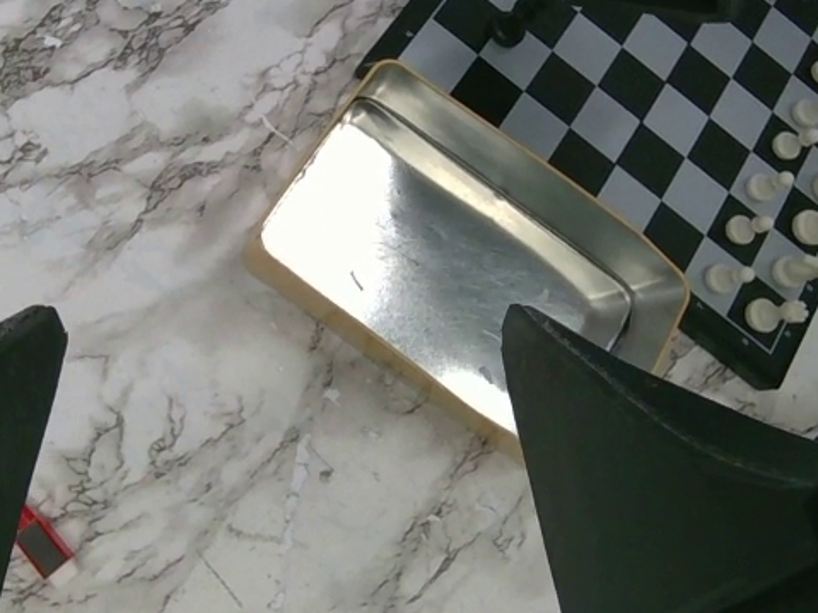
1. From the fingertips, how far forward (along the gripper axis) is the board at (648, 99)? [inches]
About 9.4 in.
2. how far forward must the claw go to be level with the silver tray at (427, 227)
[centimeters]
16.6 cm or so.
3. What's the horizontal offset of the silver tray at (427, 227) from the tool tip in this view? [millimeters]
For the silver tray at (427, 227): 67 mm right.
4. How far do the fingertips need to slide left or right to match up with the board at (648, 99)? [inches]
Estimate: 7.7 in right.
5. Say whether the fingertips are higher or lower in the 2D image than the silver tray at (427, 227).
The fingertips are lower in the 2D image.
